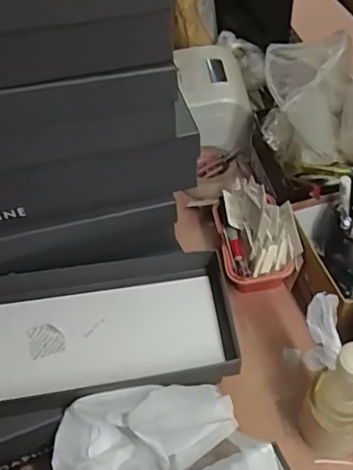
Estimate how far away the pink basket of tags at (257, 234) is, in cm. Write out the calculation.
Edges: (251, 176), (251, 291)
Actual size: about 17.6 cm
Size in the image = 291 - 176 = 115 px
Focal length: about 520 px
Distance from the camera = focal length * actual size / size in the image = 520 * 17.6 / 115 = 79.6 cm
